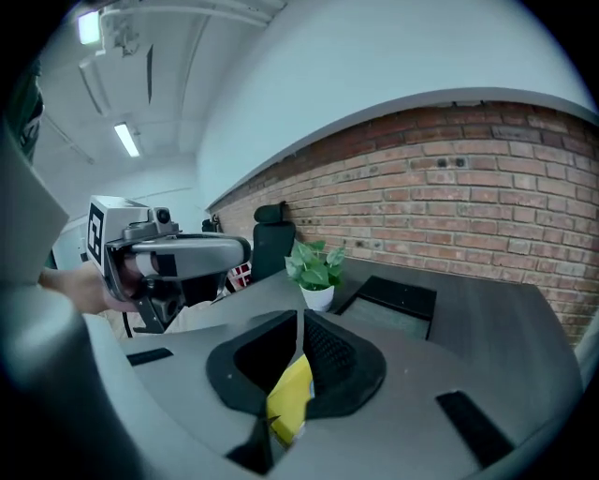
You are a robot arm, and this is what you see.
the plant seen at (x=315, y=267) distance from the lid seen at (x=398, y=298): 22.8 centimetres.
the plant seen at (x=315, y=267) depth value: 32.7 centimetres.
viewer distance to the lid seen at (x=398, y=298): 30.0 centimetres.
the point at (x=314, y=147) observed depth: 72.5 centimetres.
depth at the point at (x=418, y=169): 41.8 centimetres.
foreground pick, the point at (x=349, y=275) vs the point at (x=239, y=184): The point at (x=349, y=275).
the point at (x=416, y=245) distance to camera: 50.2 centimetres.
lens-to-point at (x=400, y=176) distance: 48.1 centimetres.
